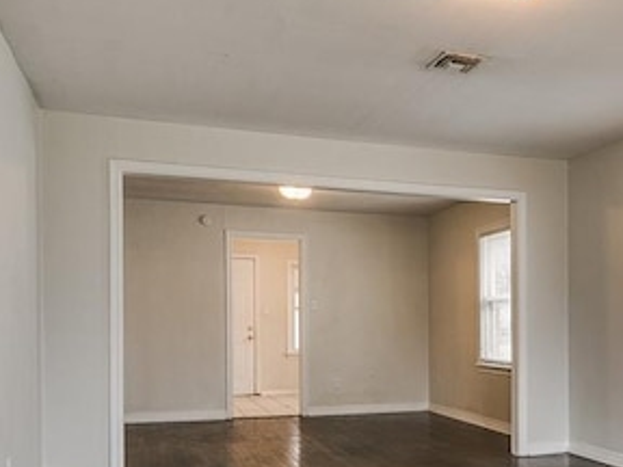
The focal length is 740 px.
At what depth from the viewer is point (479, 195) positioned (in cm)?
601

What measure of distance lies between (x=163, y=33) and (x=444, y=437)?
4605 mm

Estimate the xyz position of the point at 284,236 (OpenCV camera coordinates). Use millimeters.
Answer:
(-278, 63, 9080)

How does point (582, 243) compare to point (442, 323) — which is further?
point (442, 323)

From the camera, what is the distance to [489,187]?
5993mm

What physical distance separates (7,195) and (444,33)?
2344 millimetres

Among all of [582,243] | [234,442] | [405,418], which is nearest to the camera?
[582,243]

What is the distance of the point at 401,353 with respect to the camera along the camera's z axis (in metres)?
9.16

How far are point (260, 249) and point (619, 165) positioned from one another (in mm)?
6698

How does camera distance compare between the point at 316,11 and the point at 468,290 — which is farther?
the point at 468,290

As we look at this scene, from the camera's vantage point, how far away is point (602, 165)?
5595 millimetres

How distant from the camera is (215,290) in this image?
28.8 feet

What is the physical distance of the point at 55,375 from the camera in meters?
5.27

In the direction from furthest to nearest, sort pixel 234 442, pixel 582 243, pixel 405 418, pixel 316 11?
pixel 405 418 > pixel 234 442 > pixel 582 243 > pixel 316 11

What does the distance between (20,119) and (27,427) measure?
176 cm

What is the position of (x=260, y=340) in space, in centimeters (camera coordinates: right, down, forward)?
(-72, 163, 1130)

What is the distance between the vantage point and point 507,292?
7429mm

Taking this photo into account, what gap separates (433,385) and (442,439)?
228 cm

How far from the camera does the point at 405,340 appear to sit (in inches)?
362

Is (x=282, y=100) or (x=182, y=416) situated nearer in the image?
(x=282, y=100)

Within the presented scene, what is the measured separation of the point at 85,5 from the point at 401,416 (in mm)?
6175

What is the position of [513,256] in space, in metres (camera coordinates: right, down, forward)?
(1.70, 0.19, 6.05)

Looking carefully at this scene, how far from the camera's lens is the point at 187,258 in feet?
28.8
